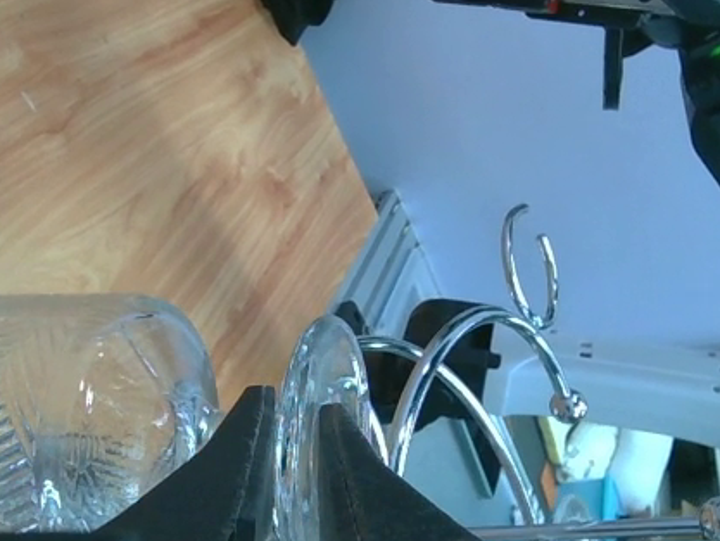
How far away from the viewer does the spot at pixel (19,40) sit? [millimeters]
418
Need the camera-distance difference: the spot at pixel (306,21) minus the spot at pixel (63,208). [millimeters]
277
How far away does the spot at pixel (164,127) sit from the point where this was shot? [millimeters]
520
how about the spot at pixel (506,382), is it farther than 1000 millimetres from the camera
No
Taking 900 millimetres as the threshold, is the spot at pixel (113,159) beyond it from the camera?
No
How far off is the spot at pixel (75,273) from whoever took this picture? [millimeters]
415
